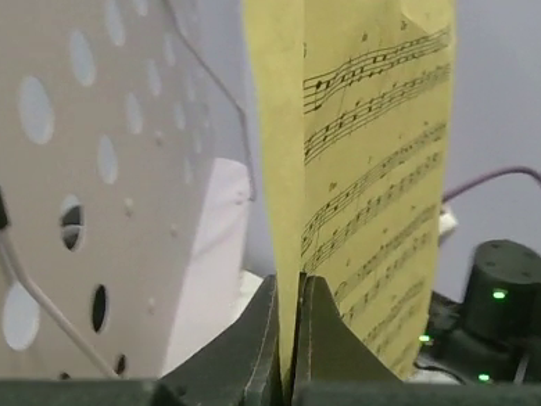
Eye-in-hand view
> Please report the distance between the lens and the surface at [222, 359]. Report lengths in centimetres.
Approx. 8.7 centimetres.
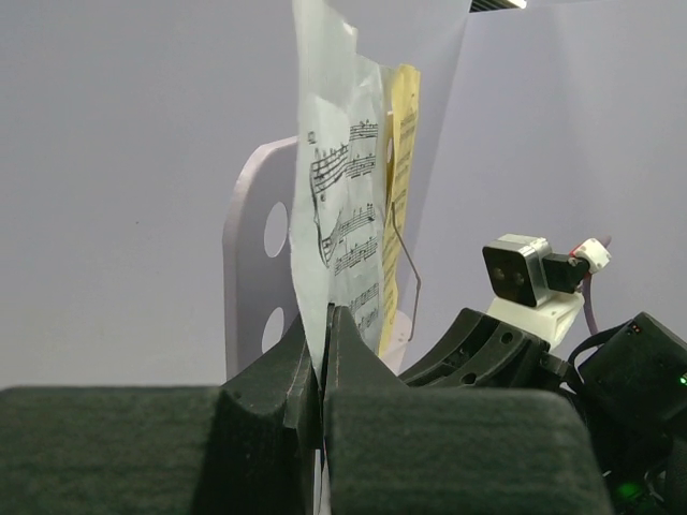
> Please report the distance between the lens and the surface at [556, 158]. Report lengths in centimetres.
Approx. 73.3 centimetres.
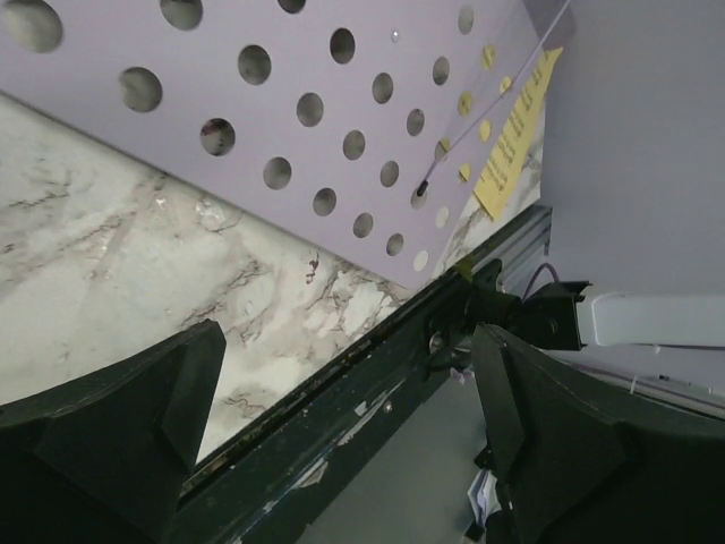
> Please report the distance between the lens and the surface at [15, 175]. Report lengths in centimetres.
Approx. 18.9 centimetres.
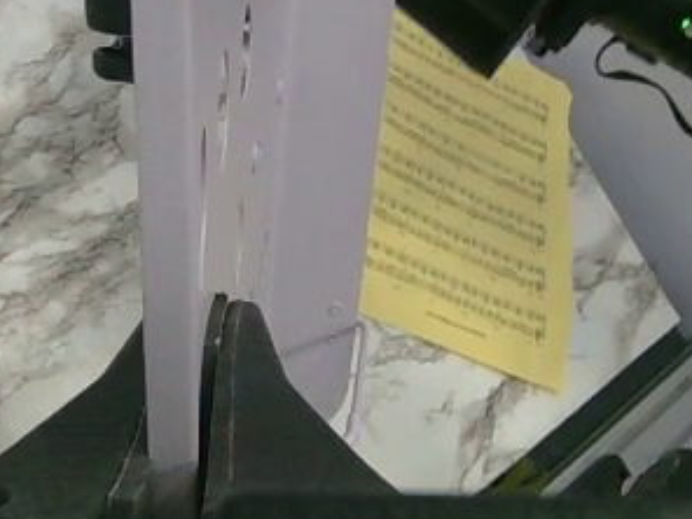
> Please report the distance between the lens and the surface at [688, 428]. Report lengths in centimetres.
Approx. 80.4 centimetres.
